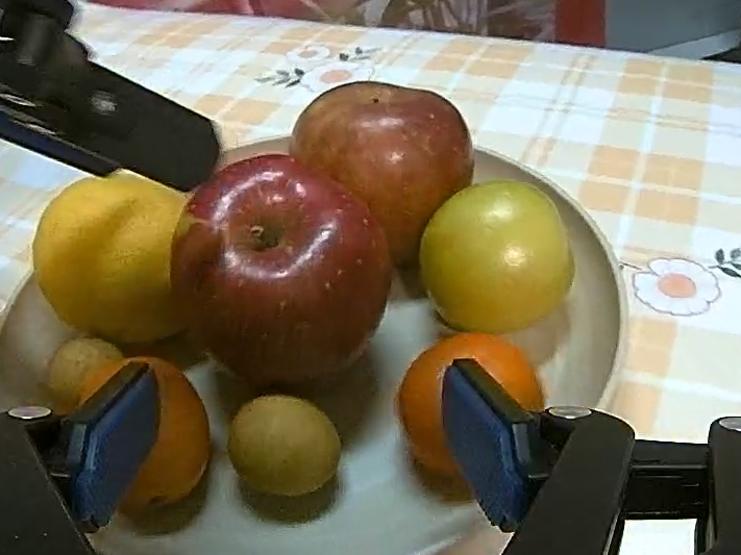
If a robot planned a grasp for the red apple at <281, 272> assuming it was the size of the green fruit at <281, 440>, would it overestimate or underestimate the object's width?
a. underestimate
b. overestimate
a.
If someone viewed this photo upside down, would the red apple look lower than the green fruit at <281, 440> to them?
a. yes
b. no
a.
In image coordinates where y increases downward, which object has the bigger y value: the red apple or the green fruit at <281, 440>?
a. the green fruit
b. the red apple
a.
Set down on a tray, which would leave more free space on it, the green fruit at <281, 440> or the red apple?
a. the red apple
b. the green fruit
b.
